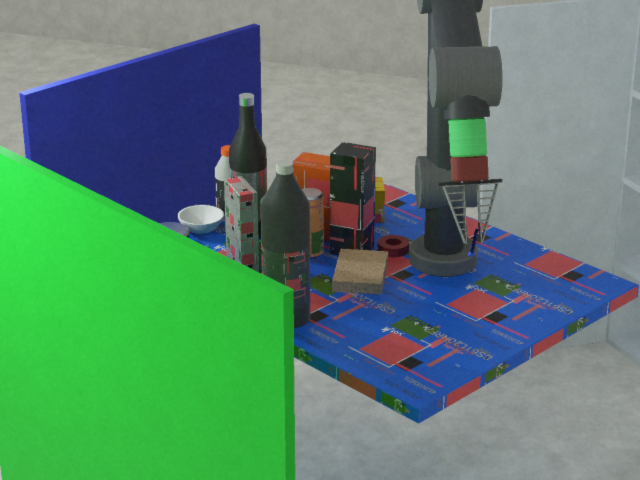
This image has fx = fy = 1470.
Which sits closer to the camera, the box at (x=360, y=271) or pixel (x=205, y=199), in this frame?
=> box at (x=360, y=271)
What distance separates the bowl at (x=201, y=218) from the camera? Use m. No need to be exact. Leave out the unit.
=> 3.1
Which is further into the scene, pixel (x=413, y=98) or pixel (x=160, y=275)?
=> pixel (x=413, y=98)
Give the depth of pixel (x=195, y=274) relative to the camera. Use m. No need to be exact. Leave out the unit.
=> 2.2
For this image, determine the depth of pixel (x=312, y=175). Use m. No need to be exact. Leave out the unit.
=> 3.0
Please estimate how far the box at (x=360, y=271) lies from the bowl at (x=201, y=218). Use m. No need to be exact. Leave out the unit.
=> 0.4
How far does the camera sit from pixel (x=331, y=218)? Use m. No need to be exact. Leave out the unit.
=> 2.9
What's the camera's distance to pixel (x=295, y=149)? Use m. No need to be exact. Leave out the unit.
=> 5.3
